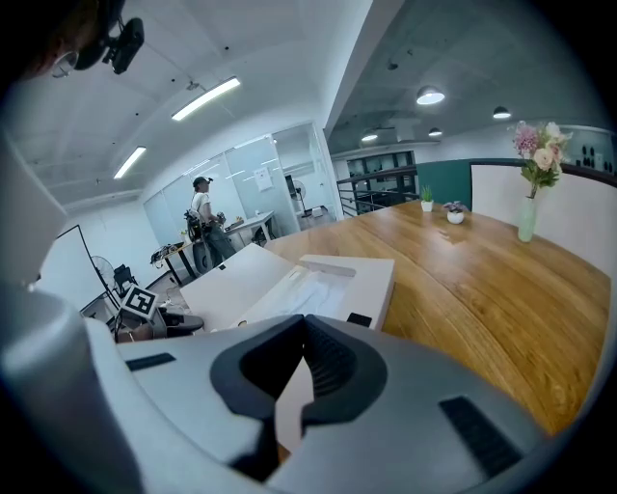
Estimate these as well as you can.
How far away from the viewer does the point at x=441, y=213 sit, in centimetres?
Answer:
51.2 centimetres
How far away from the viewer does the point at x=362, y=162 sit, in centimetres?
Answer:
507.0 centimetres
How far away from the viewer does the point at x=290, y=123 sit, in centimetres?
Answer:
255.4 centimetres
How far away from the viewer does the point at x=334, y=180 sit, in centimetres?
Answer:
299.9 centimetres
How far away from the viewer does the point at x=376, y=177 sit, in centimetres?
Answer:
149.6 centimetres
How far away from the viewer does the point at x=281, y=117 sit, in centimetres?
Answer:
249.1 centimetres
